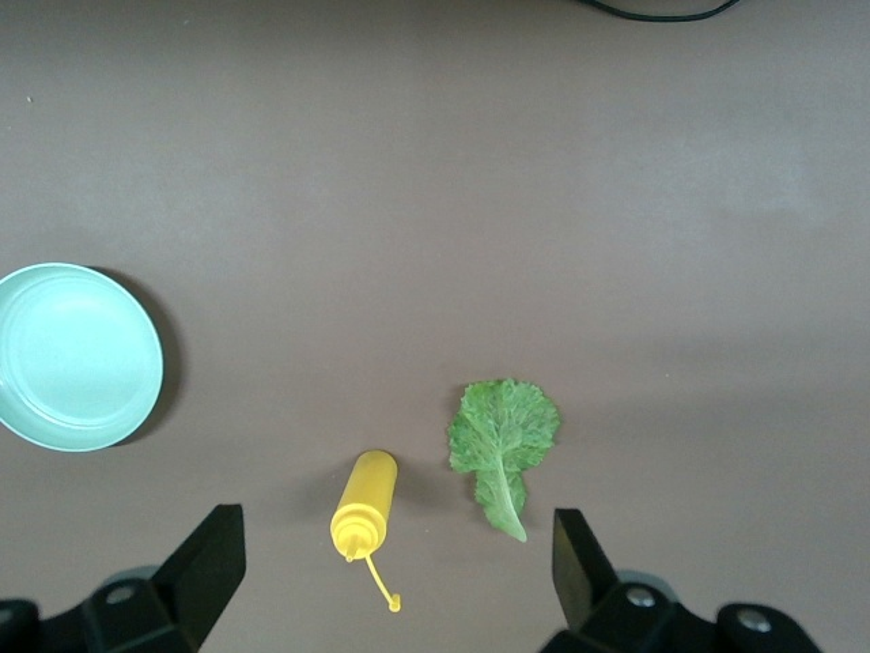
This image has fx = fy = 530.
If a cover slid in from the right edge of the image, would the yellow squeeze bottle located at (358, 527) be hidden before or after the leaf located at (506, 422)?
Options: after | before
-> after
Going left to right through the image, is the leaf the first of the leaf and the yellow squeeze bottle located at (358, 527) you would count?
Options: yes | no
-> no
